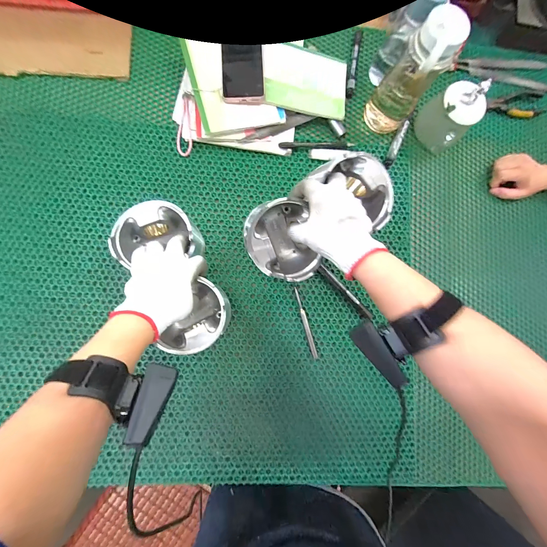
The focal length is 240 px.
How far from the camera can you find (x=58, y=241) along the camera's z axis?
422 millimetres

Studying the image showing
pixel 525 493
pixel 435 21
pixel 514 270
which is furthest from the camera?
pixel 514 270

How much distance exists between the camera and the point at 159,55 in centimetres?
46.3

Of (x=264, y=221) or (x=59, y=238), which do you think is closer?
(x=264, y=221)

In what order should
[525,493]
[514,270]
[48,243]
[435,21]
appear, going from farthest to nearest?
[514,270], [48,243], [435,21], [525,493]

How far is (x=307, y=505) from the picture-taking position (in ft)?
1.541

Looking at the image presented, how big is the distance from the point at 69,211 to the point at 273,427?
524 mm

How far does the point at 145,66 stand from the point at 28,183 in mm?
301

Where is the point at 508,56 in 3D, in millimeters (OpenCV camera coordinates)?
(501, -462, 516)

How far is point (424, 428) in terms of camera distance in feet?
1.472

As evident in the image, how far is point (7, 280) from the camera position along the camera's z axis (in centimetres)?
40.9

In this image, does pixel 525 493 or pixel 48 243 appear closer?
pixel 525 493

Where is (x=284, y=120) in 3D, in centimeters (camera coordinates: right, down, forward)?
(2.1, -28.5, 45.1)

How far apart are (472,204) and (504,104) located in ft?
0.694

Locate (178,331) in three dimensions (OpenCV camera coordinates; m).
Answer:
(-0.149, 0.092, 0.382)

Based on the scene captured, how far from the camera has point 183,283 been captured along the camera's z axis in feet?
1.094

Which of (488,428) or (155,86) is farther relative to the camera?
(155,86)

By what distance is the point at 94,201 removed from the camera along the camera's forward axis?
17.05 inches

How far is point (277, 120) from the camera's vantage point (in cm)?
44.8

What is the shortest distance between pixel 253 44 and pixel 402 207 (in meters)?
0.401

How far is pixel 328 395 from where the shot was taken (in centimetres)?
43.6

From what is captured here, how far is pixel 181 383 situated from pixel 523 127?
0.845 m

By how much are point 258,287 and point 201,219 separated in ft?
0.537
